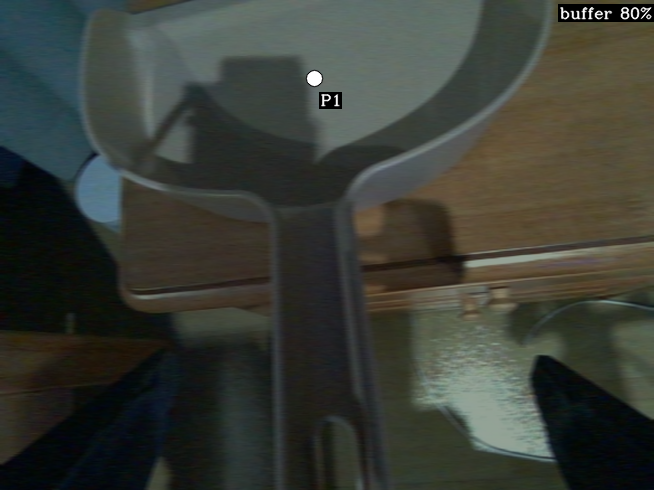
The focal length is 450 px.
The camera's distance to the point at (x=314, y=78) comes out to 24.5 centimetres.
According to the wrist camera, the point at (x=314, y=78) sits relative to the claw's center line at 4.0 centimetres up.
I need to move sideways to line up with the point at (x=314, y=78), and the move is 0.8 centimetres to the left.
